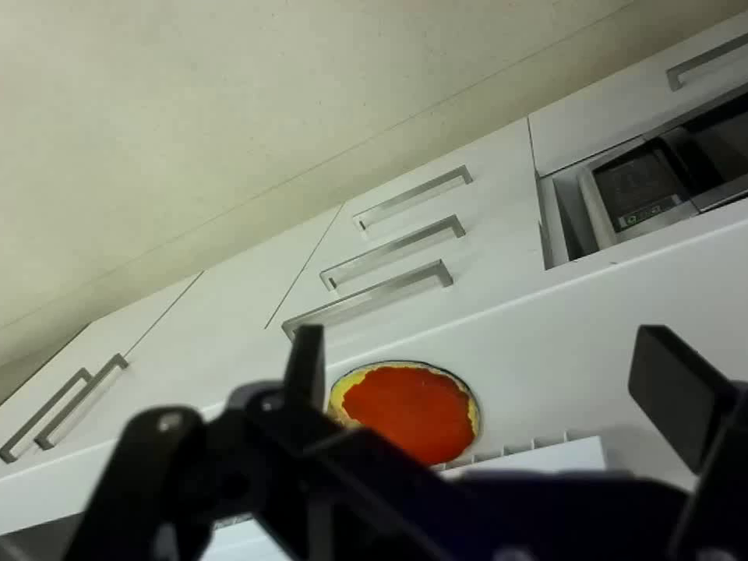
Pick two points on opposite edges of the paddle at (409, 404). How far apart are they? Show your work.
Actual span ≈ 16.2 cm
Endpoints: (346, 373), (477, 437)
Span in pixels = √((477 - 346)² + (437 - 373)²) = 146 px
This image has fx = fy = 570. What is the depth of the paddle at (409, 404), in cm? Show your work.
Depth = focal length × actual span / span in pixels = 570 × 16.2 / 146 = 63.2 cm
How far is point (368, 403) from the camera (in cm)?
64.6
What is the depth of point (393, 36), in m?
1.310
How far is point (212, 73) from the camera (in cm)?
144.0
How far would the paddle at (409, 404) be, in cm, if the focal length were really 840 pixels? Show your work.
Depth = focal length × actual span / span in pixels = 840 × 16.2 / 146 = 93.2 cm
